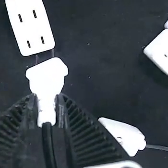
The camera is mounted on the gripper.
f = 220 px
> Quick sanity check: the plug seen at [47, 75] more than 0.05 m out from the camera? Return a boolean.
True
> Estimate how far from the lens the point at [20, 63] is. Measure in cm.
Roughly 19.8 cm from the viewpoint.
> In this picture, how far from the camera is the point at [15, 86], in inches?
Maybe 8.1 in.
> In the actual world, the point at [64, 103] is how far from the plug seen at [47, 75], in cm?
They're about 2.0 cm apart.
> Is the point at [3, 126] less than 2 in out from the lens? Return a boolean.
False
